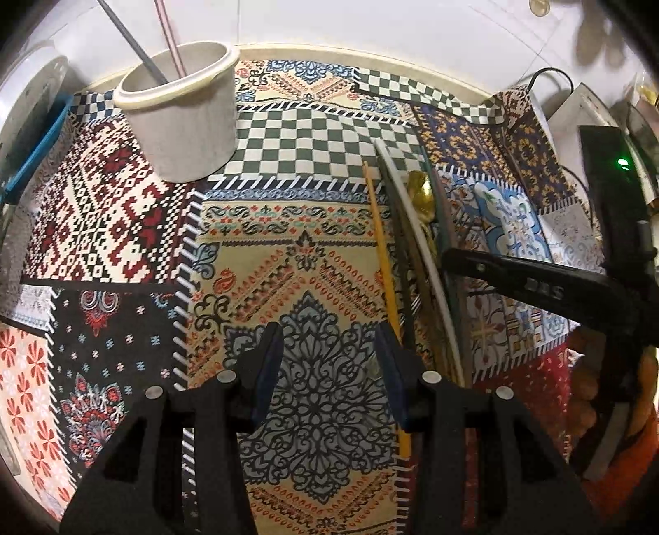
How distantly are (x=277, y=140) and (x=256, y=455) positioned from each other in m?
0.247

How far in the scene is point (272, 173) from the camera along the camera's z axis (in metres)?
0.193

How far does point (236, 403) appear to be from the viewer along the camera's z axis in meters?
0.067

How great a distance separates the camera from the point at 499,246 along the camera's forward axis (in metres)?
0.215

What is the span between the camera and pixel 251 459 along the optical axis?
117 mm

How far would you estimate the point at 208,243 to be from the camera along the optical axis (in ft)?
0.533

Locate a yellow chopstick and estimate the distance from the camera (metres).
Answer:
(380, 246), 0.185 metres

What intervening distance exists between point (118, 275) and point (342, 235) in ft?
0.572

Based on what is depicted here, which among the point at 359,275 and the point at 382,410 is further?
the point at 359,275

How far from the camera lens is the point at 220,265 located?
0.158 meters

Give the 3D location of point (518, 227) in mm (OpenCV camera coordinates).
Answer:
(221, -45, 233)

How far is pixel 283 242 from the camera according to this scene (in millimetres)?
172

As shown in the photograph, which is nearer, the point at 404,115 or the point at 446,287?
the point at 446,287

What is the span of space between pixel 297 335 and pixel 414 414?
9.9 cm

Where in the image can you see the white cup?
(185, 110)

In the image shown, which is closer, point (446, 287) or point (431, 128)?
point (446, 287)

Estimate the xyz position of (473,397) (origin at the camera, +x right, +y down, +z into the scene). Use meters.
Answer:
(0.049, 0.045, 0.067)

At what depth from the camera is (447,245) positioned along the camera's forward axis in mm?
198

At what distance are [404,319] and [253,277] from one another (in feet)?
0.350
